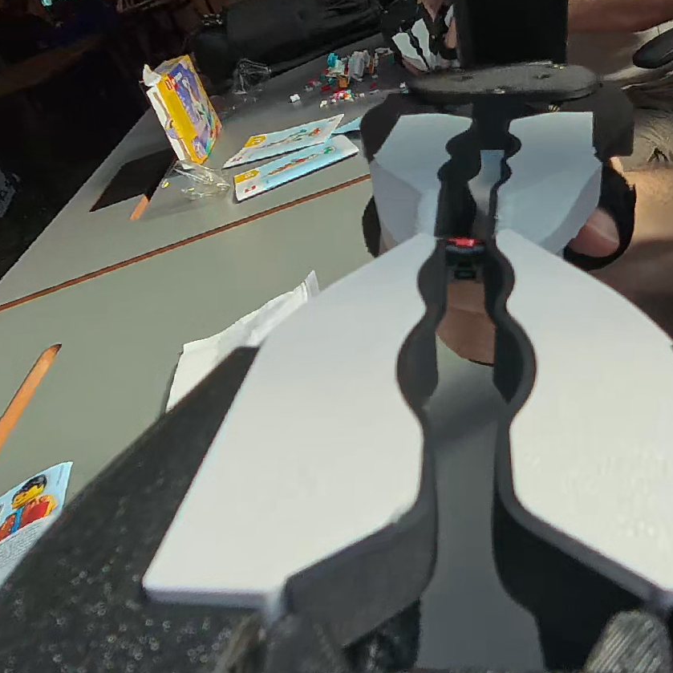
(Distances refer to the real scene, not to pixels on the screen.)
[INFO] dist the spot at pixel (421, 351) to the spot at pixel (489, 139): 0.150 m
[INFO] lens-to-spot at pixel (95, 468) distance: 0.507 m
[INFO] deeper of the spot at pixel (421, 351) and the spot at pixel (190, 107): the spot at pixel (190, 107)
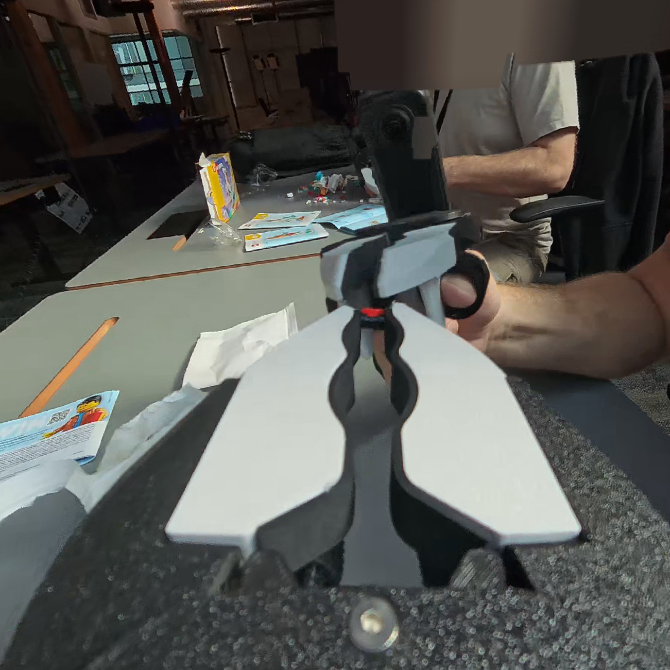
[INFO] dist the spot at pixel (456, 388) to the spot at pixel (433, 302): 0.104 m
[INFO] lens-to-spot at pixel (439, 209) distance: 0.279 m
[INFO] deeper of the spot at pixel (433, 302) and the spot at pixel (456, 388): the spot at pixel (433, 302)
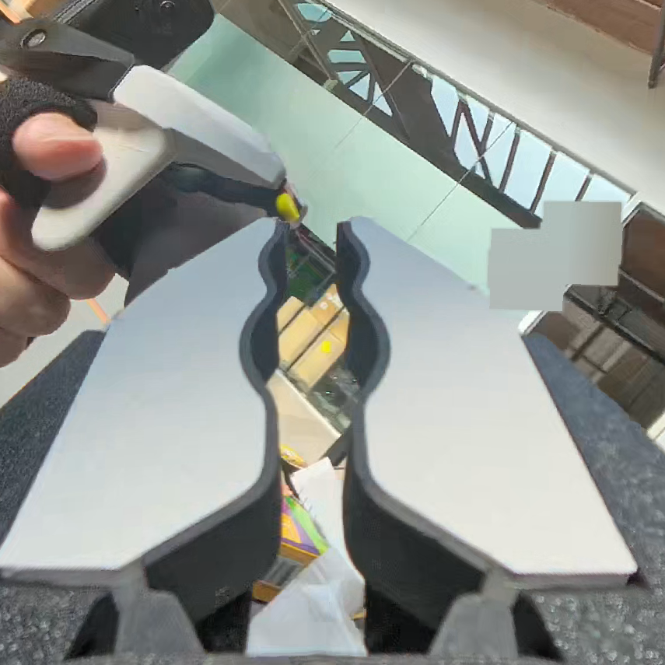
[INFO] dist the spot at pixel (306, 351) to the spot at pixel (372, 89): 2.054 m
[INFO] lens-to-spot at pixel (96, 463) distance: 0.074 m
[INFO] deeper of the spot at pixel (471, 26) and the spot at pixel (75, 664): the spot at pixel (471, 26)
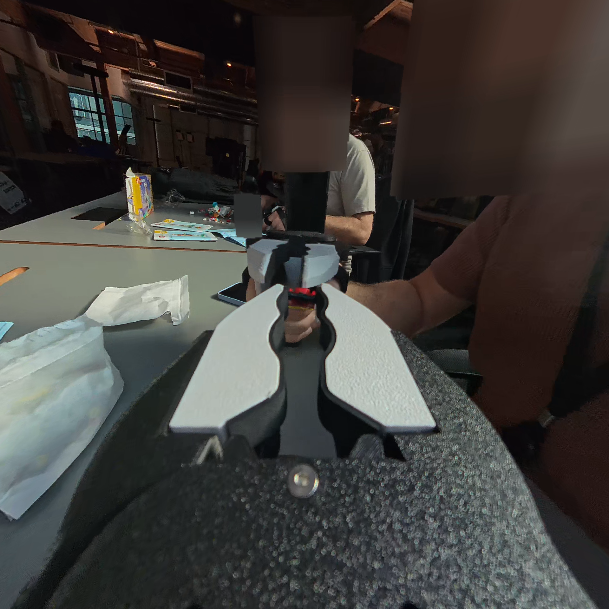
[INFO] dist the spot at pixel (468, 437) to the spot at pixel (328, 206): 1.116 m
[INFO] lens-to-spot at pixel (328, 206) distance: 1.082 m
[INFO] deeper of the spot at pixel (599, 427) and the spot at pixel (468, 437): the spot at pixel (599, 427)
